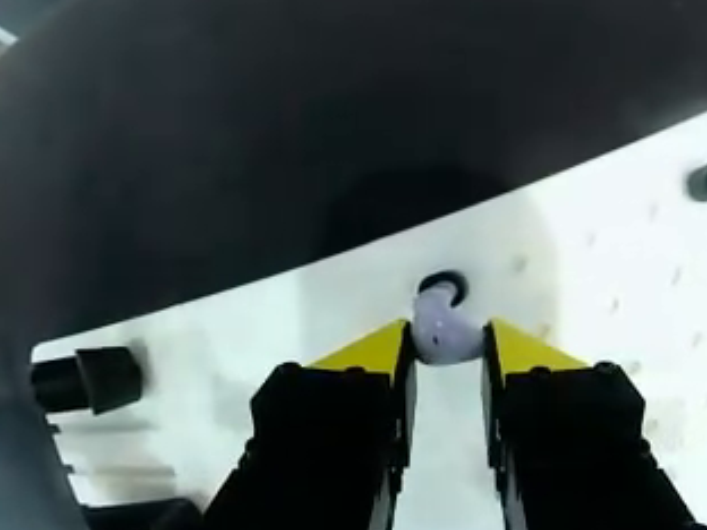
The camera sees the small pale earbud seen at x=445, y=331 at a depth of 11 cm.
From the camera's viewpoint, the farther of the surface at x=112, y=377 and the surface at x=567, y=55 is the surface at x=112, y=377.
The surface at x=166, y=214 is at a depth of 17 cm.
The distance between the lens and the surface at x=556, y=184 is 12 cm.
